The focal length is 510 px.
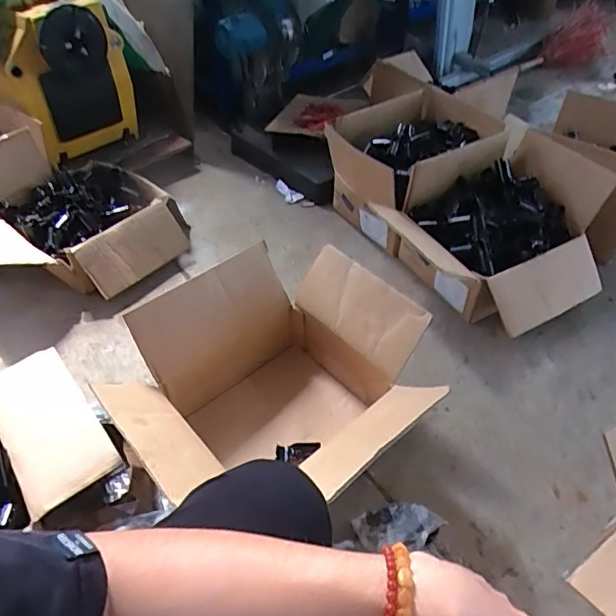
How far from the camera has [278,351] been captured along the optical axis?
1.057 metres

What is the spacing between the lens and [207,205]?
1497 mm

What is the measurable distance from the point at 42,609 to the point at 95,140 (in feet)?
5.454

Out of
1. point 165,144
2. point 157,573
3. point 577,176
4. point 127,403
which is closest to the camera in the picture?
point 157,573

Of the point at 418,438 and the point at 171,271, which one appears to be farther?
the point at 171,271

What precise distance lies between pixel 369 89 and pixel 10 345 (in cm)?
135.9

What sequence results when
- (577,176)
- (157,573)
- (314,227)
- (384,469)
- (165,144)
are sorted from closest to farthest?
(157,573), (384,469), (577,176), (314,227), (165,144)

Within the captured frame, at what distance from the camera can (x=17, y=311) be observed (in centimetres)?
127.5

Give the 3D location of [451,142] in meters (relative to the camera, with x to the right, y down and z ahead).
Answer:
(0.392, -0.452, 1.398)

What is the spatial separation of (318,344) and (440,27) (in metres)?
1.765

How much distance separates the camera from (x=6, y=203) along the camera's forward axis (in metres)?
1.379

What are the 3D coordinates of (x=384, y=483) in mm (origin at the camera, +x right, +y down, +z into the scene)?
(134, 308, 901)

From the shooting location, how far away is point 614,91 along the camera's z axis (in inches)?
94.13

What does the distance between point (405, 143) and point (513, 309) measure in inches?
20.13

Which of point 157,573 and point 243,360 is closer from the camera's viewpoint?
point 157,573

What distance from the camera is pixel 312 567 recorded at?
1.070 feet

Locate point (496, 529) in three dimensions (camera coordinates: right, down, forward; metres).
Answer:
(0.317, 0.372, 0.862)

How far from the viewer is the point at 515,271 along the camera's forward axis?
3.652 ft

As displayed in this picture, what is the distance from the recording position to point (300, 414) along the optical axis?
98.6cm

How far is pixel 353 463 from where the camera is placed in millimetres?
682

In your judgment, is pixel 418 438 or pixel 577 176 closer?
pixel 418 438

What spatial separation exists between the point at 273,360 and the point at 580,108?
120.1 centimetres

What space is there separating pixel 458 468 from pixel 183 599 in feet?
2.345
